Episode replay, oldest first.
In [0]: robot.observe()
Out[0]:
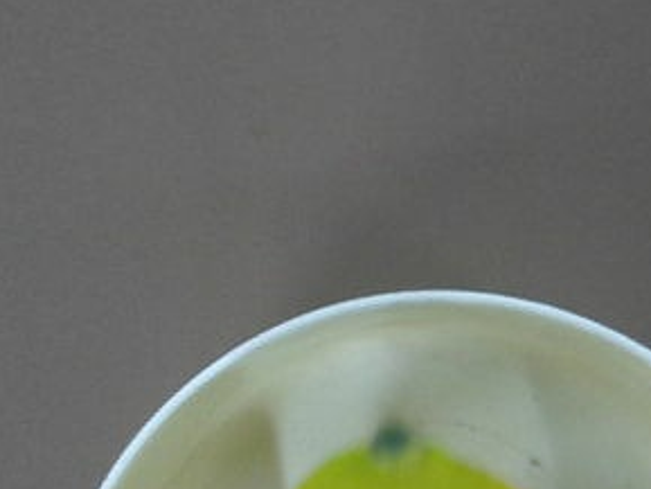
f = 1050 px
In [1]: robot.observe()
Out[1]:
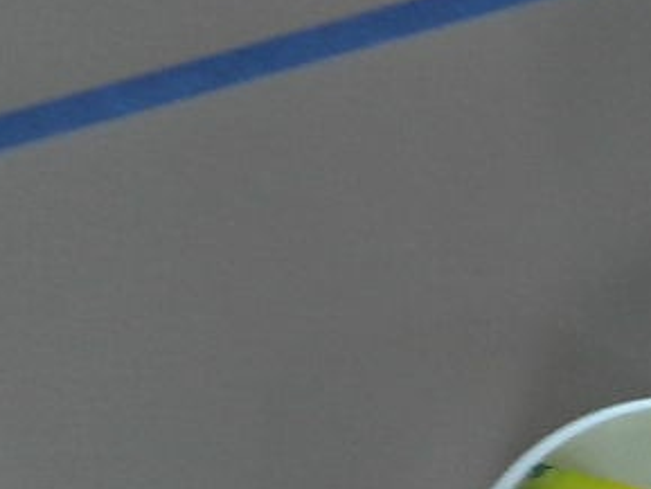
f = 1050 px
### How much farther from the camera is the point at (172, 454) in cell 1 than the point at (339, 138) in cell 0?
3.7 in.

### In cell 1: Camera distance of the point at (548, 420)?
11.5 in.

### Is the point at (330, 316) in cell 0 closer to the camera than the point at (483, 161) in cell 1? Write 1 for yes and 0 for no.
1

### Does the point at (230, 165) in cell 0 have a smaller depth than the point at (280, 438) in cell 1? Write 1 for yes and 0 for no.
1

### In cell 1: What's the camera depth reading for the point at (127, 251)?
11.7 in.

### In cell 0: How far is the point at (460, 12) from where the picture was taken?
7.9 in.

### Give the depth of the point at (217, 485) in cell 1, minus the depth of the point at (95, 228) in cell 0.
3.4 in.

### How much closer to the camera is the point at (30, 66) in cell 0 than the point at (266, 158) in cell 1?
3.4 in.

